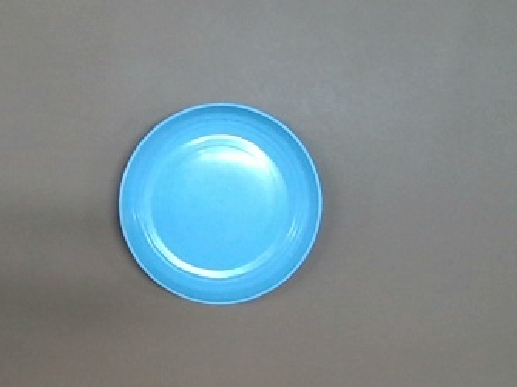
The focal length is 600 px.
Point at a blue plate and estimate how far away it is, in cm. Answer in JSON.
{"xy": [219, 191], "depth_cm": 60.0}
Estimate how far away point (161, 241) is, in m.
0.604
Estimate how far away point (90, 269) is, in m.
0.611
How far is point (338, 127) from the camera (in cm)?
59.5
